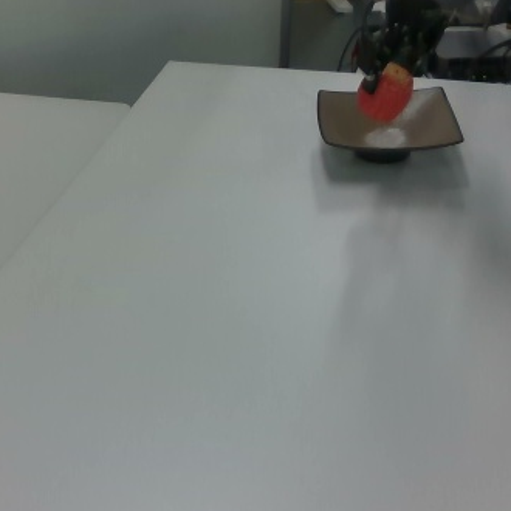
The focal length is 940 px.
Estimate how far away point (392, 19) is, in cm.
128.7
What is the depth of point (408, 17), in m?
1.270
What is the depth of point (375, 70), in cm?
134.4
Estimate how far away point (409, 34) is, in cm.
131.9
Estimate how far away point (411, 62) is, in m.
1.387
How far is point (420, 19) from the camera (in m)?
1.269
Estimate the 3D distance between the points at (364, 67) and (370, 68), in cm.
1.1
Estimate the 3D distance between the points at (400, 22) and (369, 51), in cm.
5.5
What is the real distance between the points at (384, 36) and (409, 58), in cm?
10.1
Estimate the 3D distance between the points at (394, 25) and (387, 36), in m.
0.017
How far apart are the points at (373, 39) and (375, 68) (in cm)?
5.8
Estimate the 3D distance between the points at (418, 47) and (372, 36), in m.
0.088
